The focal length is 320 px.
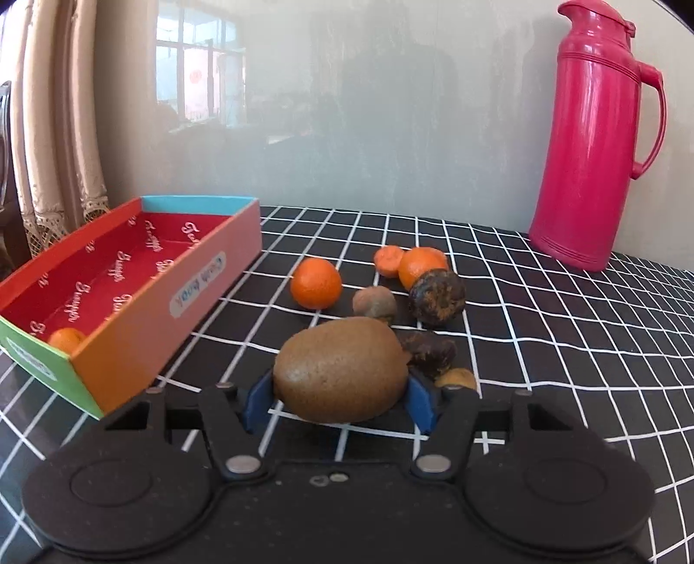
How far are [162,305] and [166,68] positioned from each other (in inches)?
19.78

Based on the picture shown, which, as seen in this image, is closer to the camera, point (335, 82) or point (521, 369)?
point (521, 369)

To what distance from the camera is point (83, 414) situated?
145 millimetres

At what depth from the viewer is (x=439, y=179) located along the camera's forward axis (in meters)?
0.446

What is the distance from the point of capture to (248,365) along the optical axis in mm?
199

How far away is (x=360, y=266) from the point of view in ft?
1.040

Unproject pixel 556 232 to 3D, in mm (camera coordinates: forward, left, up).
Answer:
(353, -287, 83)

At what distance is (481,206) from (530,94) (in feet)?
0.658

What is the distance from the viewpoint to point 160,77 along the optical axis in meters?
0.412

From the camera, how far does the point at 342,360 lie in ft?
0.383

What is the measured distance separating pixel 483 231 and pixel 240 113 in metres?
0.413

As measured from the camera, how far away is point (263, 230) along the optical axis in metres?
0.389

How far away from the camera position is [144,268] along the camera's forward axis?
0.293 m

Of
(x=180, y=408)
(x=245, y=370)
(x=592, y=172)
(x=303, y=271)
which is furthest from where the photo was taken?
(x=592, y=172)

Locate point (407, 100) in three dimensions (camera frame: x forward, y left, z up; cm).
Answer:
(39.3, -9.6, 27.8)

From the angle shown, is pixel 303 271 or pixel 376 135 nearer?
pixel 303 271

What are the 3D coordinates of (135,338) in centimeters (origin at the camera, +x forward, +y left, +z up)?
(15.8, 11.7, -2.5)

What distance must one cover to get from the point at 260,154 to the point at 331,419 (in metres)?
0.464

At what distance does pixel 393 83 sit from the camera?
38.3 cm

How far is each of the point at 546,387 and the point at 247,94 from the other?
0.532m

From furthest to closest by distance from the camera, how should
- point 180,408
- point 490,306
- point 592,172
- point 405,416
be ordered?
point 592,172 > point 490,306 > point 405,416 > point 180,408

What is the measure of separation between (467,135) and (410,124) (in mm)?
86
